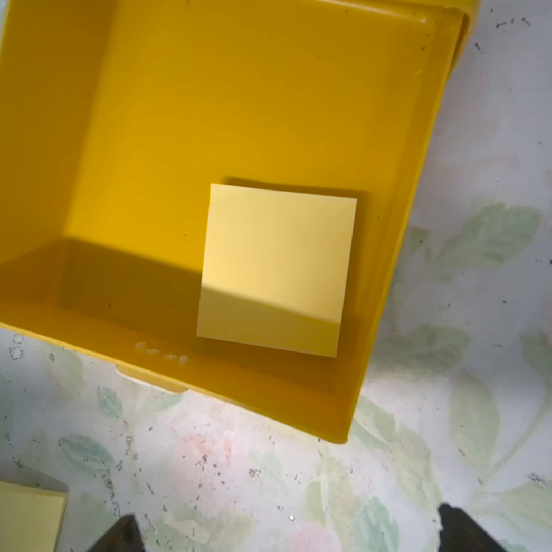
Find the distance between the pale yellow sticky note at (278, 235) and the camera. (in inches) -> 7.4
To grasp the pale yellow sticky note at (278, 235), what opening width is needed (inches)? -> 3.0
